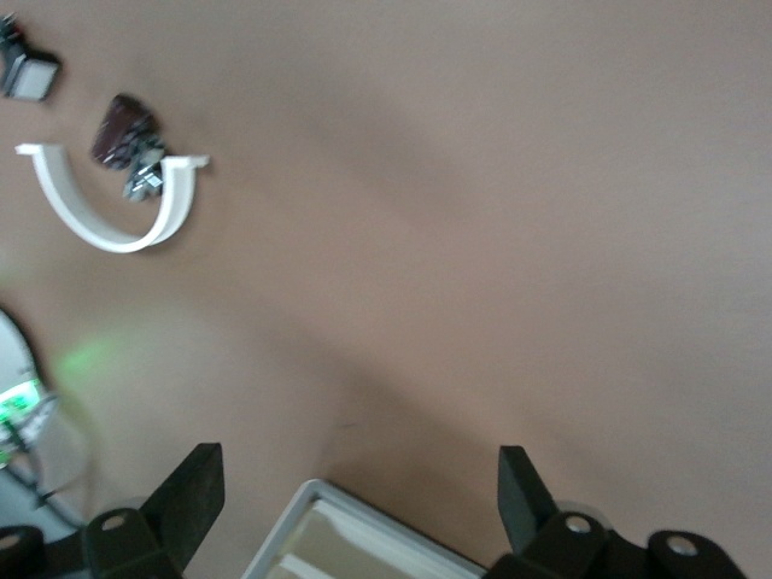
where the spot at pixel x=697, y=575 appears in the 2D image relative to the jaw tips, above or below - below
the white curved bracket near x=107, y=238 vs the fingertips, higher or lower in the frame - higher
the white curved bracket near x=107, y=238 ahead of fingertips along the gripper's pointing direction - 29 cm
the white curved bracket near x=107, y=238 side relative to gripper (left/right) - left
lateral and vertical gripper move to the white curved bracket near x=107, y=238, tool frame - left: 26 cm / up: 9 cm
